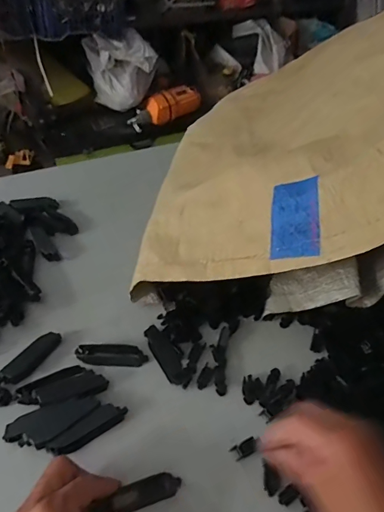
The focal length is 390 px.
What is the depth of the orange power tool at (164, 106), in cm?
173.2
